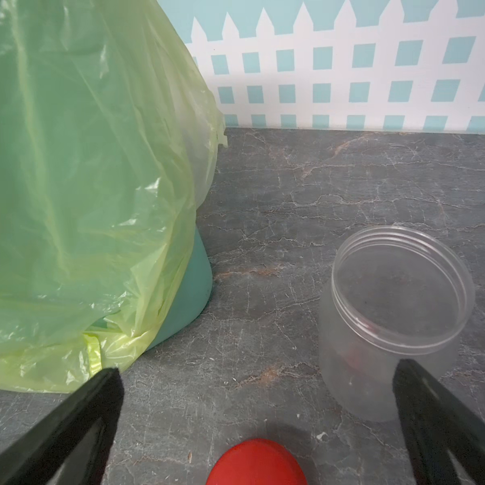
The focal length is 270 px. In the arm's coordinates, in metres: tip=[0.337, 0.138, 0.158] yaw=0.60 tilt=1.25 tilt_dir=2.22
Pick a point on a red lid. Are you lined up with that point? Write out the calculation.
Red lid: at (256, 463)
Spot straight below the gripper: (282, 451)
Offset right in the image ~ -0.016 m
Offset up in the image ~ -0.006 m
Image right, in the arm's axes = (cos(yaw), sin(yaw)) = (cos(0.60), sin(0.60)) = (0.825, 0.565)
Image up, in the arm's axes = (-sin(yaw), cos(yaw)) = (-0.565, 0.825)
Move = offset right * image right + offset up * image up = -0.016 * (0.825, 0.565) + (-0.006) * (-0.565, 0.825) = (-0.010, -0.014) m
Target = tip + move = (0.337, 0.138) + (-0.010, -0.014) = (0.327, 0.124) m
Distance to move = sqrt((-0.010)**2 + (-0.014)**2) = 0.017 m
Lined up (within 0.02 m)? 0.017 < 0.02, so yes
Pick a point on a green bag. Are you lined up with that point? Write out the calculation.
Green bag: at (46, 120)
Spot straight below the gripper: (282, 451)
Offset right in the image ~ -0.073 m
Offset up in the image ~ 0.075 m
Image right, in the arm's axes = (cos(yaw), sin(yaw)) = (cos(0.60), sin(0.60)) = (0.825, 0.565)
Image up, in the arm's axes = (-sin(yaw), cos(yaw)) = (-0.565, 0.825)
Move = offset right * image right + offset up * image up = -0.073 * (0.825, 0.565) + 0.075 * (-0.565, 0.825) = (-0.103, 0.021) m
Target = tip + move = (0.337, 0.138) + (-0.103, 0.021) = (0.234, 0.159) m
Distance to move = sqrt((-0.103)**2 + 0.021**2) = 0.105 m
Lined up (within 0.02 m)? 0.105 >= 0.02, so no
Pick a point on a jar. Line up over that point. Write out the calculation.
Jar: at (369, 325)
Spot straight below the gripper: (282, 451)
Offset right in the image ~ 0.051 m
Offset up in the image ~ 0.028 m
Image right, in the arm's axes = (cos(yaw), sin(yaw)) = (cos(0.60), sin(0.60)) = (0.825, 0.565)
Image up, in the arm's axes = (-sin(yaw), cos(yaw)) = (-0.565, 0.825)
Move = offset right * image right + offset up * image up = 0.051 * (0.825, 0.565) + 0.028 * (-0.565, 0.825) = (0.026, 0.052) m
Target = tip + move = (0.337, 0.138) + (0.026, 0.052) = (0.363, 0.190) m
Distance to move = sqrt(0.026**2 + 0.052**2) = 0.058 m
Lined up to begin with (within 0.02 m)? 0.058 >= 0.02, so no
